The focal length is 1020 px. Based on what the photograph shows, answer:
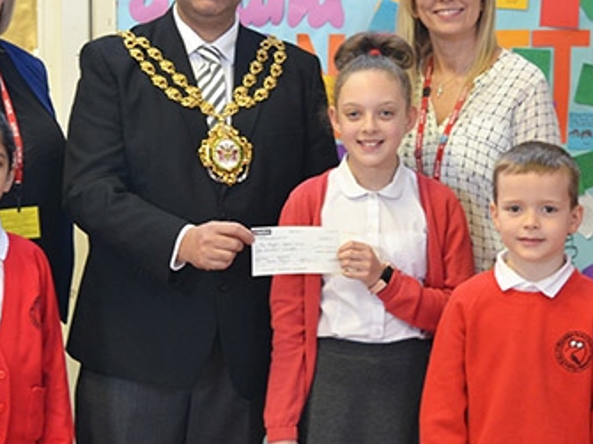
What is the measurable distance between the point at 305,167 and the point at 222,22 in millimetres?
399

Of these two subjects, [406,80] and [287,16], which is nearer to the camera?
[406,80]

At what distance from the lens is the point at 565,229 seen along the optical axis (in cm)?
209

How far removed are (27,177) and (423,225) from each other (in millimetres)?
967

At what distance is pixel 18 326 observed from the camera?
2.18m

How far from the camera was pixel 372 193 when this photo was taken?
2.24 metres

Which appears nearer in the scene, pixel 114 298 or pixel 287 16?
pixel 114 298

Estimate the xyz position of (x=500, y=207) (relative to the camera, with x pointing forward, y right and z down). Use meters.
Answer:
(2.11, 0.42, -0.03)

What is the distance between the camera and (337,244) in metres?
2.16

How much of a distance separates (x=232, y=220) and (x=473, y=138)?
0.60 meters

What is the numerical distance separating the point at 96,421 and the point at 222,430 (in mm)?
290

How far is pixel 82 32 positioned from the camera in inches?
129

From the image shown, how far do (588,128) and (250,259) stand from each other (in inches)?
57.7

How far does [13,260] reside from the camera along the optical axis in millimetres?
2223

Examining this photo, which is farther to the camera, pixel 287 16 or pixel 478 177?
pixel 287 16

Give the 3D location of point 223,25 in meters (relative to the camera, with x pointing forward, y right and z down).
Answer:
(2.39, -0.17, -0.47)

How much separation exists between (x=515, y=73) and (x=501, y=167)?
1.34 ft

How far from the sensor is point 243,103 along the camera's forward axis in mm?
2335

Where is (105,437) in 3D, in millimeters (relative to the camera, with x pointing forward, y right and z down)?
(2329, -436, 491)

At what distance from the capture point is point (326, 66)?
130 inches

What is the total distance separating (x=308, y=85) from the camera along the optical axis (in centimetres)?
245
